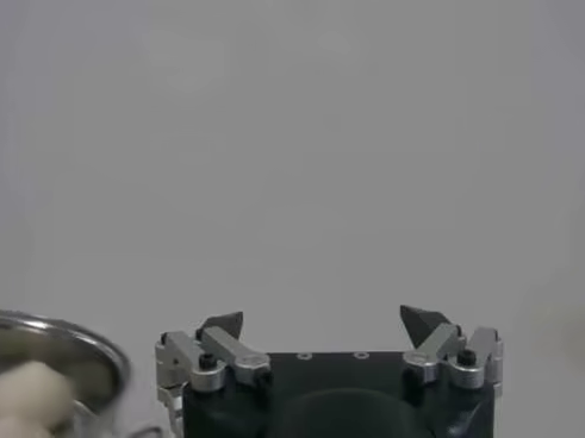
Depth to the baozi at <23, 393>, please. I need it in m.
0.374 m
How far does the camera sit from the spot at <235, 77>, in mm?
644 mm
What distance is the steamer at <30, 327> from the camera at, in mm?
440 mm
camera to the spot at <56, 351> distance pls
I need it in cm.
43.0 cm
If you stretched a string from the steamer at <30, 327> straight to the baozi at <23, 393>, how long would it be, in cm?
8.7 cm
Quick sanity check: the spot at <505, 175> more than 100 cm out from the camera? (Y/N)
N
